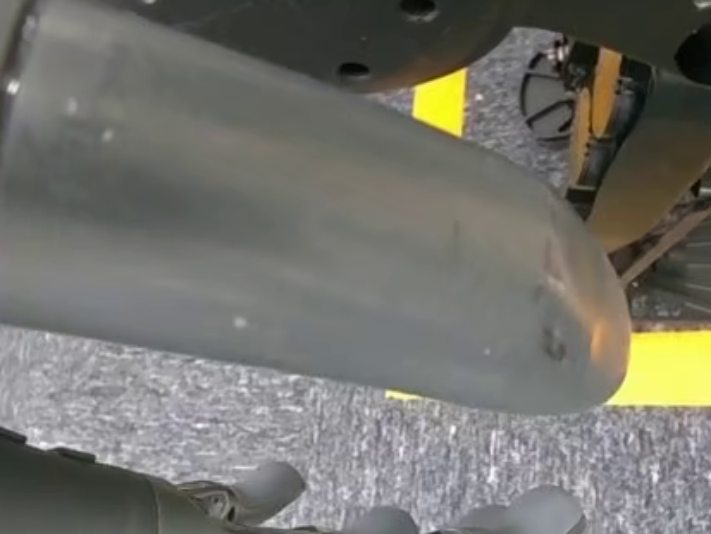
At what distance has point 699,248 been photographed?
66.5 centimetres

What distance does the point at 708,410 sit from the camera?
0.632m

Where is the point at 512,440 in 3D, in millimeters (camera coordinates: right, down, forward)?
(158, 174, 727)

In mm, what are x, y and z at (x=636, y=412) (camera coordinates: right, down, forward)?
(259, 134, 665)

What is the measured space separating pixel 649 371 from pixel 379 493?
316mm

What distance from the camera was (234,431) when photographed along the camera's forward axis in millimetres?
951

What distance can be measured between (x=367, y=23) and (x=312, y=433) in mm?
738

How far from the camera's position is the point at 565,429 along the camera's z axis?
0.698m

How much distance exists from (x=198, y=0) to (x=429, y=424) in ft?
2.149

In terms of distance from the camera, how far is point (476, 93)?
2.892 ft

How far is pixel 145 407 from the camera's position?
1057 mm

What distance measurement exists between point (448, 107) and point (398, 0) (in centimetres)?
73.8

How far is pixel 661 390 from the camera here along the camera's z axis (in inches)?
25.92

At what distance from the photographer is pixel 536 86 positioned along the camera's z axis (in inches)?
32.46

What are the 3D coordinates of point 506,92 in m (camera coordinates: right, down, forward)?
(0.174, -0.198, 0.858)

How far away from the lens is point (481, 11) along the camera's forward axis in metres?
0.184
